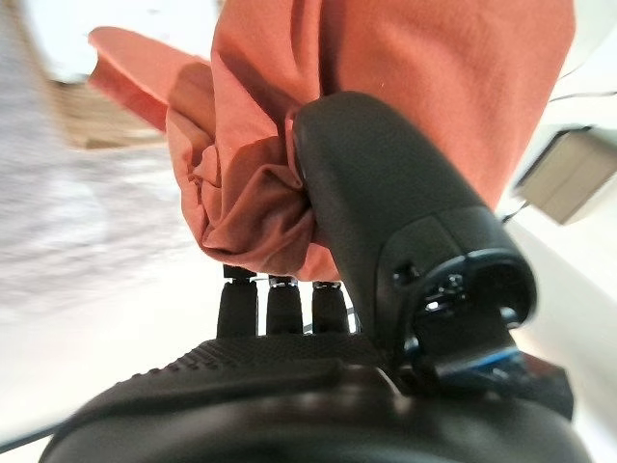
Operator: Please tell me the depth of the spot at [178, 220] as seen from the camera. No need to be exact. Answer in a sentence.
Robot: The camera is 998 mm from the spot at [178, 220].
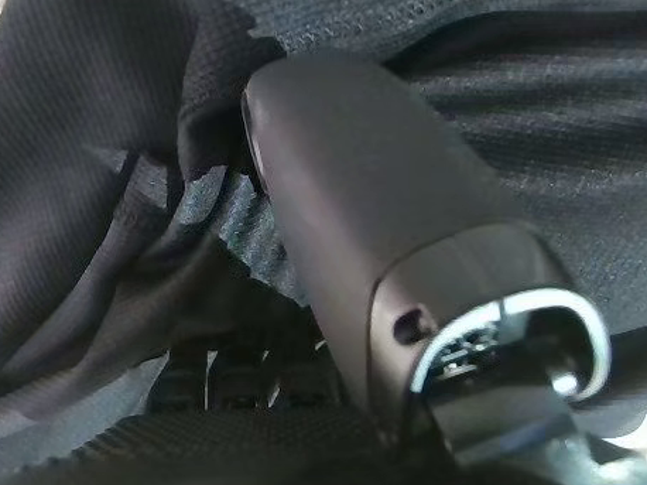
Operator: Please tell me the depth of the spot at [547, 190] as seen from the camera. No need to be exact. Answer in a sentence.
Robot: The camera is 122 mm from the spot at [547, 190].
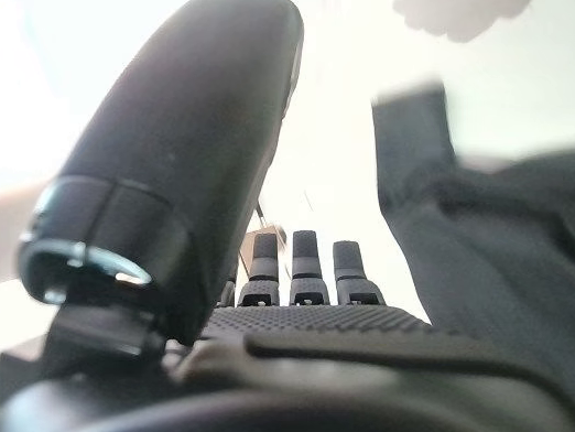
Operator: Please tell me the depth of the spot at [147, 423] as seen from the camera. No need to be exact. Answer in a sentence.
Robot: The camera is 40 mm from the spot at [147, 423].
